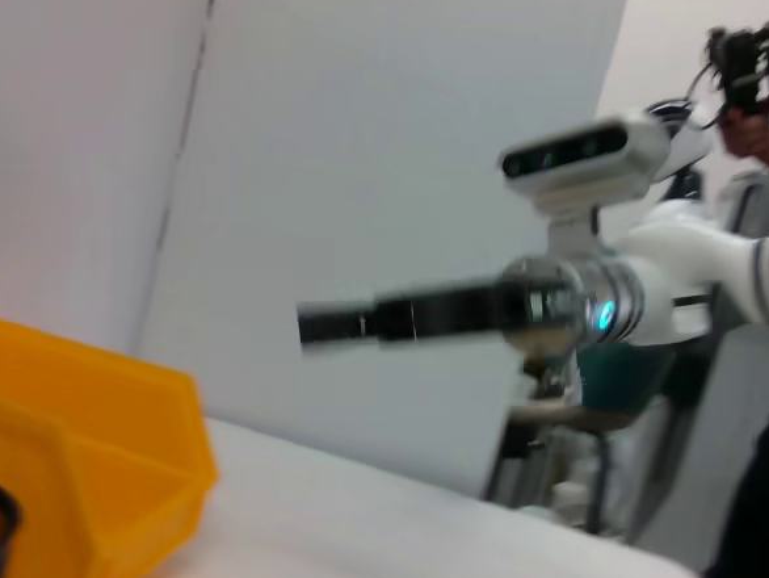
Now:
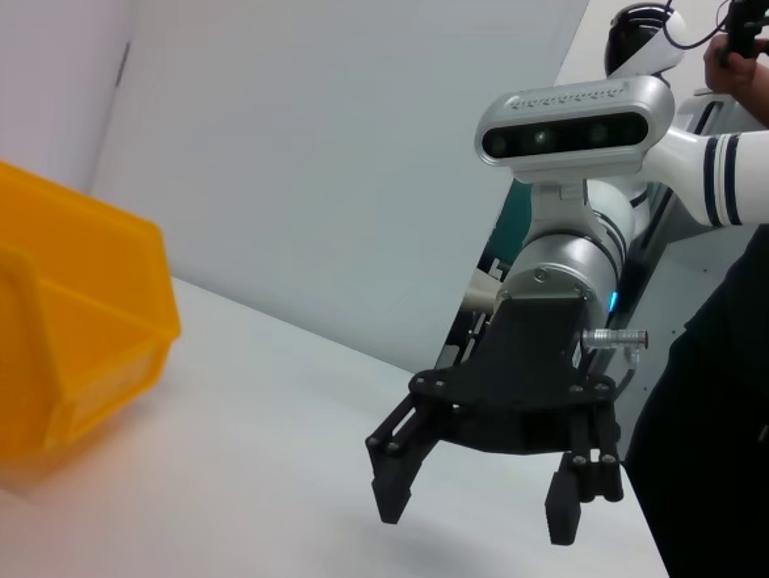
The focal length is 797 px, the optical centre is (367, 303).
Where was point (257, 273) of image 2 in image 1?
[300, 408]
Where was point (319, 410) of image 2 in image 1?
[367, 544]
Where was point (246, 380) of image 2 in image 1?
[291, 519]
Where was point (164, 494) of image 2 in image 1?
out of view
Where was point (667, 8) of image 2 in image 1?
[686, 101]
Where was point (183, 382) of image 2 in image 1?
[227, 528]
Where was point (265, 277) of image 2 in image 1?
[308, 411]
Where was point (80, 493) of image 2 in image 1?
out of view
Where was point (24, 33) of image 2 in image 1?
[62, 210]
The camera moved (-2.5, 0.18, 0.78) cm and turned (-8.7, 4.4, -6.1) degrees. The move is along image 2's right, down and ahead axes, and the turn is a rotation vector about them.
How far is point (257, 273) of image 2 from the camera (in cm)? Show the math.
Same point in image 1: (300, 408)
Lens distortion: small
With the camera's turn undone = (300, 408) rotated by (8.7, -4.4, 6.1) degrees = (234, 276)
Parallax in x = 234 − 257 = -23 px
Pixels from centre = 234 − 367 = -133 px
Depth = (focal length × move right − pixels from centre × move ahead) / parallax = (797 × (-2.5) − (-133) × 0.78) / (-23) = (-1992.5 − (-103.74)) / (-23) = -1888.76 / (-23) = 82.1 cm
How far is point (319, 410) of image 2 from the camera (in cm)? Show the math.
Same point in image 1: (367, 544)
Lens distortion: small
With the camera's turn undone = (367, 544) rotated by (8.7, -4.4, 6.1) degrees = (288, 413)
Parallax in x = 288 − 319 = -31 px
Pixels from centre = 288 − 367 = -79 px
Depth = (focal length × move right − pixels from centre × move ahead) / parallax = (797 × (-2.5) − (-79) × 0.78) / (-31) = (-1992.5 − (-61.62)) / (-31) = -1930.88 / (-31) = 62.3 cm
